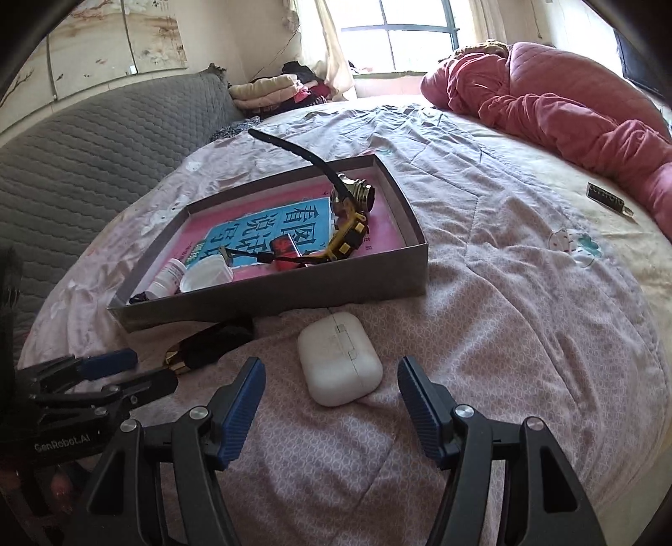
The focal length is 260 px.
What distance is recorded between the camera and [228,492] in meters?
0.101

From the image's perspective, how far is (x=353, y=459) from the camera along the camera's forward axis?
107mm

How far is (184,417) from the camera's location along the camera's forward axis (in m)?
0.068

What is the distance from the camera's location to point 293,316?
0.181 meters

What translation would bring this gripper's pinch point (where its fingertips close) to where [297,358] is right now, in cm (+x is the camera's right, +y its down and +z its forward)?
(-2.4, 0.5, 3.2)

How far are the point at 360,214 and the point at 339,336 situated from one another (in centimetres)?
9.0

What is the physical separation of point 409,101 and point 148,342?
4.009ft

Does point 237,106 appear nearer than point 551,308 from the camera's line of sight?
No

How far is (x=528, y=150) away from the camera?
0.386 m

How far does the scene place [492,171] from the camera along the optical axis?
0.976ft

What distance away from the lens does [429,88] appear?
743 mm

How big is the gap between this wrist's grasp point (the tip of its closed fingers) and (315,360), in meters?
0.020

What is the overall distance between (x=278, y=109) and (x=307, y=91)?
27.0 cm

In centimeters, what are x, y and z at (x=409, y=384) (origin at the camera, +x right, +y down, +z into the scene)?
(3.1, 3.7, 9.9)

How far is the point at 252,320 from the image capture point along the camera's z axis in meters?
0.187

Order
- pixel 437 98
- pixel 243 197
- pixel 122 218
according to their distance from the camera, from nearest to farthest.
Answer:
1. pixel 243 197
2. pixel 122 218
3. pixel 437 98

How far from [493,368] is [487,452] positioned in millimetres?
81

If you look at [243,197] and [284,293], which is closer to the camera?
[284,293]

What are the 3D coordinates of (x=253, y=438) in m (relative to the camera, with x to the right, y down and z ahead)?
(-0.044, 0.080, 0.121)

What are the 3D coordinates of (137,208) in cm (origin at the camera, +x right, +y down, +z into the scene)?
(-56.9, -24.9, 56.1)

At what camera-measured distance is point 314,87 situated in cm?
179.8

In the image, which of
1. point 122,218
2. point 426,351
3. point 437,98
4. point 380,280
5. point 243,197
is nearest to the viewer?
point 426,351

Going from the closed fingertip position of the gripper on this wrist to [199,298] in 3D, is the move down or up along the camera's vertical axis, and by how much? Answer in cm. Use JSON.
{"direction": "up", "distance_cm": 3.3}

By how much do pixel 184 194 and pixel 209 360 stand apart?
0.508m

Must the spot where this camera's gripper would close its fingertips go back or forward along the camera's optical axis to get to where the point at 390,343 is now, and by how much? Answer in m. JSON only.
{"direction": "forward", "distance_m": 0.021}

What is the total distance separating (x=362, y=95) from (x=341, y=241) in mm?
2883

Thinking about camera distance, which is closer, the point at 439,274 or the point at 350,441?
the point at 350,441
